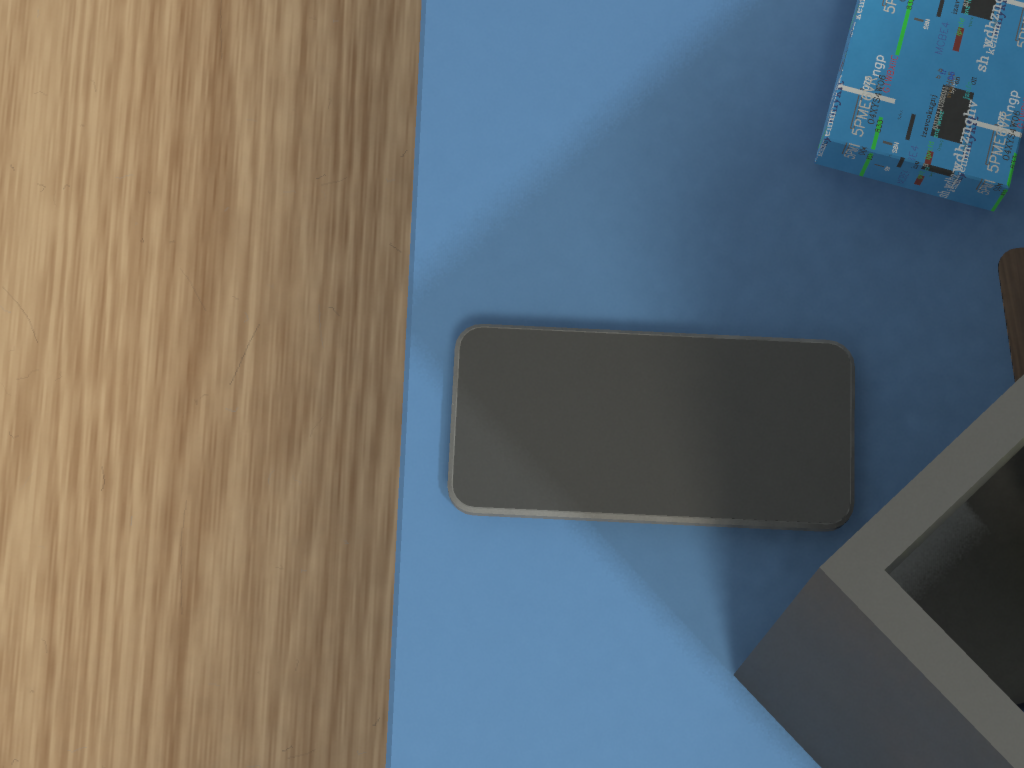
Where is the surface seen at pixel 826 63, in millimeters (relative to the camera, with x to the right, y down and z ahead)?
(127, -129, 910)

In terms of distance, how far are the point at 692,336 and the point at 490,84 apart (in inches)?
5.24

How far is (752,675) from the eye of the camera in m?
0.816

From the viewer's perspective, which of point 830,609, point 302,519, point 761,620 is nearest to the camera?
point 830,609

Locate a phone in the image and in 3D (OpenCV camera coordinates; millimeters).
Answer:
(652, 428), at (54, 17, 861)

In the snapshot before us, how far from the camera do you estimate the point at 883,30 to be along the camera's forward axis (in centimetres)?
88.4

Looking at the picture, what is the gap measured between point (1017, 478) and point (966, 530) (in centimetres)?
2.9

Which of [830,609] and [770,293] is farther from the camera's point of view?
[770,293]

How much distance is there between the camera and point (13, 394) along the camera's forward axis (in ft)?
5.012

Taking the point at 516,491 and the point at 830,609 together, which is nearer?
the point at 830,609

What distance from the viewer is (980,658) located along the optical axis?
844mm

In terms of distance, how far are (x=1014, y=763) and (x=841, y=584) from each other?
6.7cm

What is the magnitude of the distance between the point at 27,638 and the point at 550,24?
732mm

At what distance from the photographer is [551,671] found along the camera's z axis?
2.771ft

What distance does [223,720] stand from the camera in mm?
1472

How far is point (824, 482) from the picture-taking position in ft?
2.810

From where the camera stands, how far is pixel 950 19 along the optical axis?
34.87 inches

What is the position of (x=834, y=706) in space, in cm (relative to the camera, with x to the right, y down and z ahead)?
(10.6, 10.6, 74.3)
